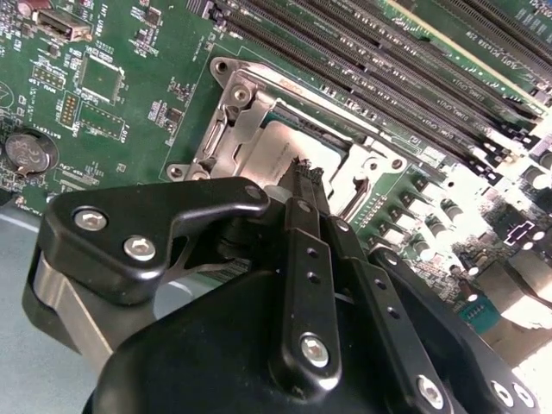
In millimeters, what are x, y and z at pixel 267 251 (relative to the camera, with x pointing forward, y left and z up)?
(108, 2, -15)

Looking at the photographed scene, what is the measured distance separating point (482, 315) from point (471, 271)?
4.5 cm

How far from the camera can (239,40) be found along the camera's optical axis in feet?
0.461

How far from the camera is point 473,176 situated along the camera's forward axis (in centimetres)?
17.1

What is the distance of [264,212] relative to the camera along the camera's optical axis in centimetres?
11.2

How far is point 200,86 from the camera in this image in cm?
15.1

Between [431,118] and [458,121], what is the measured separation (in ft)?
0.040

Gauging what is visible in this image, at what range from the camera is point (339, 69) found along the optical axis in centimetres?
14.3

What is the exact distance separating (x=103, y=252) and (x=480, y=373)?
0.090 m

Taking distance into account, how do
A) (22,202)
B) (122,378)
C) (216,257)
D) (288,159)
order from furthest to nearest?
(22,202)
(288,159)
(216,257)
(122,378)

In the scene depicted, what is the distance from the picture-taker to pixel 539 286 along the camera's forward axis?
0.176m

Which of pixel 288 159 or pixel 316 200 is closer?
pixel 316 200

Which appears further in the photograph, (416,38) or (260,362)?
(416,38)

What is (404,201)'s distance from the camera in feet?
0.580

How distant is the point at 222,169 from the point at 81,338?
0.106 metres

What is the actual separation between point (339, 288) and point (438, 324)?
0.096 feet

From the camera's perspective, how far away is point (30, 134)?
6.22 inches

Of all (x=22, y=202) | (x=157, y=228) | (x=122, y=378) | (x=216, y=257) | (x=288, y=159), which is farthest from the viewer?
(x=22, y=202)

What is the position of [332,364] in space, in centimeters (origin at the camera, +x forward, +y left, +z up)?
(6.3, -1.1, -3.0)

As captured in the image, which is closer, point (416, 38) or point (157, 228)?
point (157, 228)

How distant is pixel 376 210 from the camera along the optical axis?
18.1cm

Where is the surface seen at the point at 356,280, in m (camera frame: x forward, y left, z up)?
(0.093, -0.022, -0.021)

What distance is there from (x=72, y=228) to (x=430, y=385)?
78 millimetres
